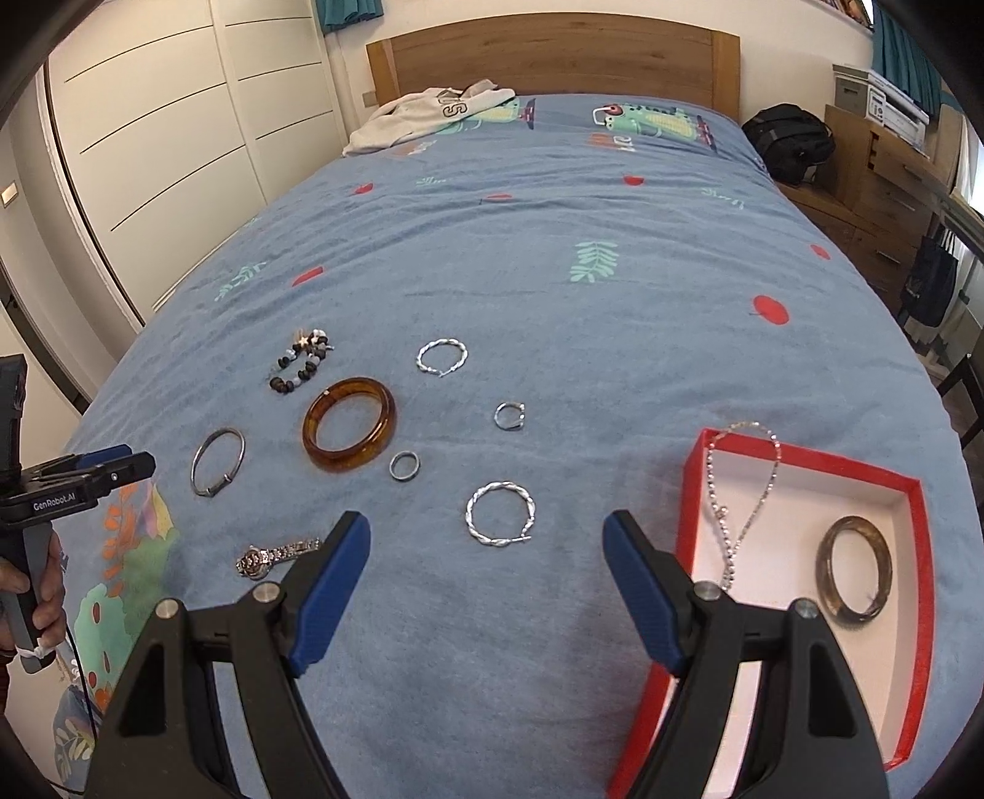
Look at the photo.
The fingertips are 8 cm off the bed.
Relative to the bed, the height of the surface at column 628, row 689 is 0 cm.
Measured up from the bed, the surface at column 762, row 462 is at 2 cm.
